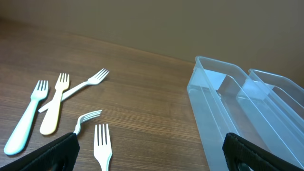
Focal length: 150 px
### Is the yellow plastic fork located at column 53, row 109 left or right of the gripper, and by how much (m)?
I'd say 0.177 m left.

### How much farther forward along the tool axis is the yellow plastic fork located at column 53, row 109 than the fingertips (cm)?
Something like 15.7 cm.

